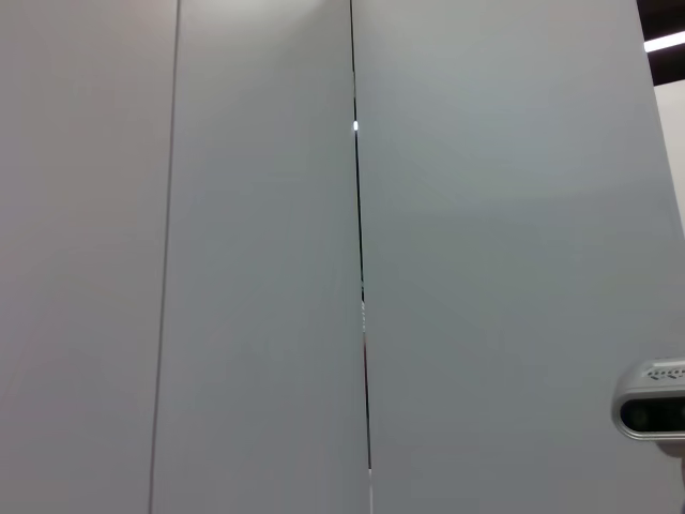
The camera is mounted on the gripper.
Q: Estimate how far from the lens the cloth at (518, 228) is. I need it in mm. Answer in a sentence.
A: I can't see the cloth here.
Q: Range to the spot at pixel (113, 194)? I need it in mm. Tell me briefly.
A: Depth: 477 mm.
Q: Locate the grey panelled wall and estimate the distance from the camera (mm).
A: (256, 258), 656 mm
